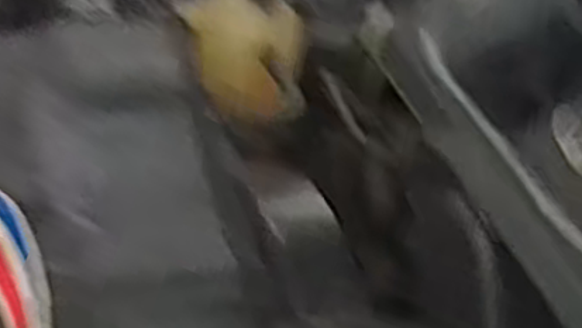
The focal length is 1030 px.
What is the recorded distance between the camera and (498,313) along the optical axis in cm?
69.3

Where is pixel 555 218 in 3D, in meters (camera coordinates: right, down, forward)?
(0.171, 0.035, 0.665)

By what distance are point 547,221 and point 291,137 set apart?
334 mm

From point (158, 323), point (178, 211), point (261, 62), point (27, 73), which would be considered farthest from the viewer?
point (261, 62)

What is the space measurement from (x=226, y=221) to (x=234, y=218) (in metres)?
0.013

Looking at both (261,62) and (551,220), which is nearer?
(551,220)

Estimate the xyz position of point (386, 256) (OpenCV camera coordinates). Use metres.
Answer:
(0.080, 0.078, 0.864)

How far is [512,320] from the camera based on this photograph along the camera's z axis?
68.3 centimetres

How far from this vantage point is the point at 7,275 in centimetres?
60.0

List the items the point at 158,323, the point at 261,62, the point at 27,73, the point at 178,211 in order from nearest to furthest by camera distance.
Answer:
1. the point at 158,323
2. the point at 178,211
3. the point at 27,73
4. the point at 261,62

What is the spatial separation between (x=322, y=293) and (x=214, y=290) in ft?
0.385

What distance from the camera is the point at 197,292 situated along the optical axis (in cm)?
59.4

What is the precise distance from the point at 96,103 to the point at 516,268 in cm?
33.6

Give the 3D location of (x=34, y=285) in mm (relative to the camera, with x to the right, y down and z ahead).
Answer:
(-147, 70, 589)

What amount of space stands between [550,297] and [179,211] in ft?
0.792

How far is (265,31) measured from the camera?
0.933 m

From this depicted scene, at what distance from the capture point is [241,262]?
619mm

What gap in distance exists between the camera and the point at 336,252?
72.7 cm

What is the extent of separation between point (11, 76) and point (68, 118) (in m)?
0.076

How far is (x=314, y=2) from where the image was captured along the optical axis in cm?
112.5

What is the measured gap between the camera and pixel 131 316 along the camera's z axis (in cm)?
57.7

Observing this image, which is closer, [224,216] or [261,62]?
[224,216]

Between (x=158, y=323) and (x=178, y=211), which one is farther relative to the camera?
(x=178, y=211)
